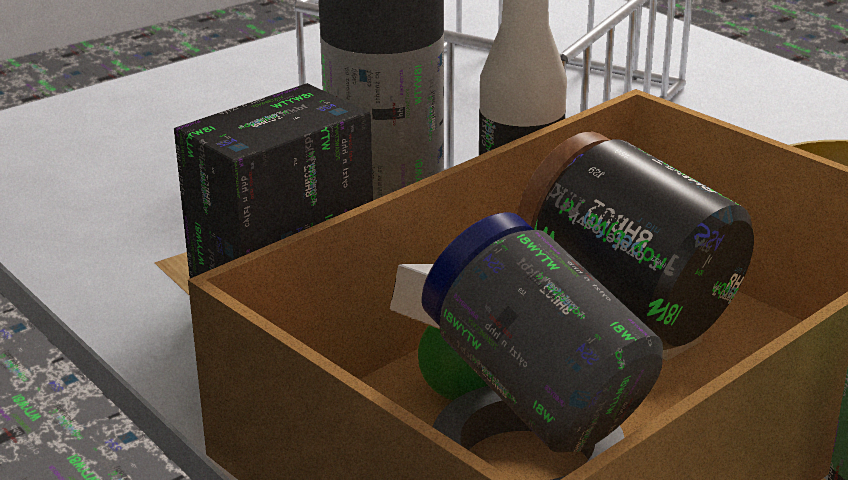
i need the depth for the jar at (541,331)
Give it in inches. About 25.2in.
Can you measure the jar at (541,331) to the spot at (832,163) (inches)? About 12.5in.
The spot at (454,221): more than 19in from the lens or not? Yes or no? Yes.
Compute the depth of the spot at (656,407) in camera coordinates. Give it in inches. About 33.0in.
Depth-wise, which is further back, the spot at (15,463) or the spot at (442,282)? The spot at (15,463).
